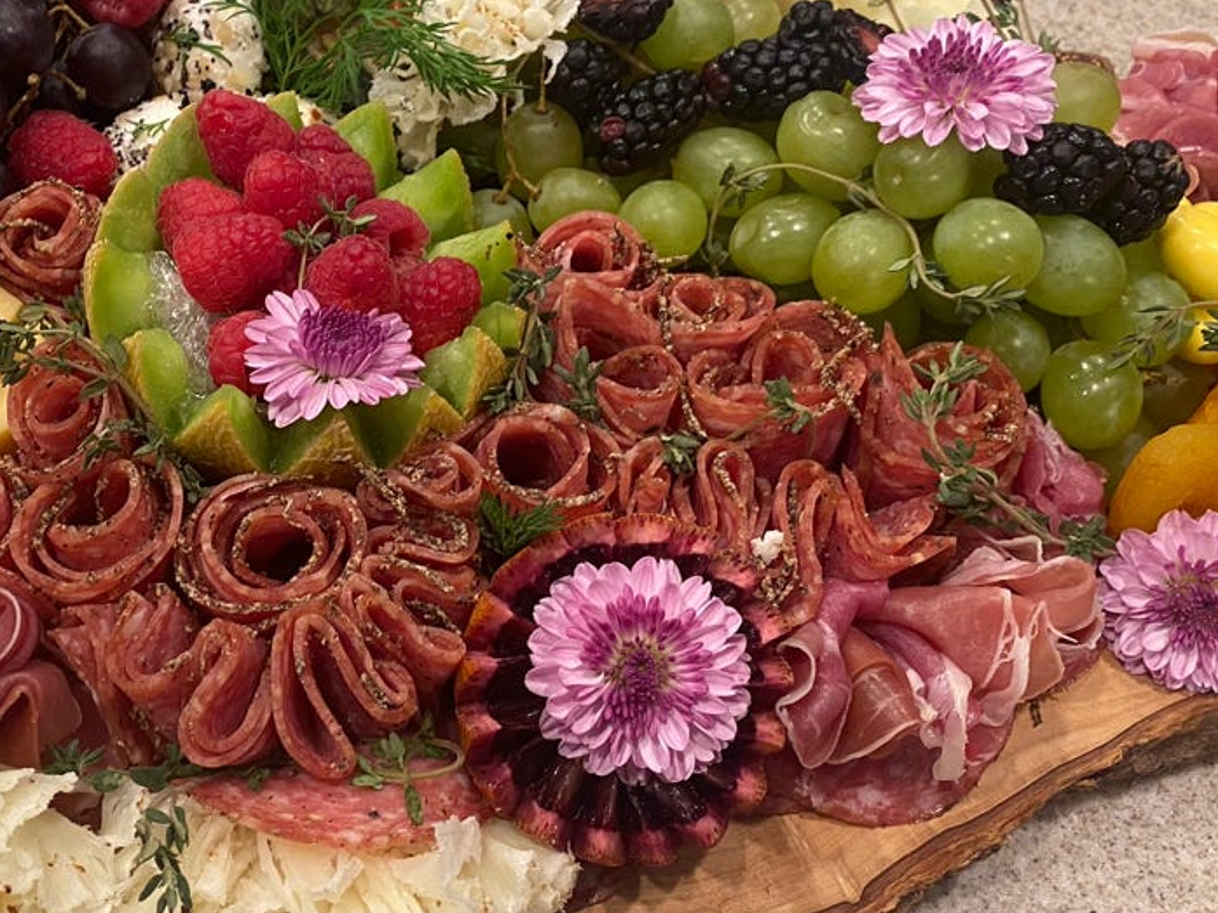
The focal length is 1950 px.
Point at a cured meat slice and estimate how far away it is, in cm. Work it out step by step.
Location: (344, 807)
Endpoints: (184, 793), (491, 814)
Size in the image = √((491 − 184)² + (814 − 793)²) = 308 px
True size ≈ 5.4 cm
Depth = focal length × true size ÷ size in the image = 1950 × 5.4 ÷ 308 = 34.2 cm
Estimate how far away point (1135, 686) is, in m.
0.380
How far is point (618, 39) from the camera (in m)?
0.407
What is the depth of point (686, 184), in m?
0.413
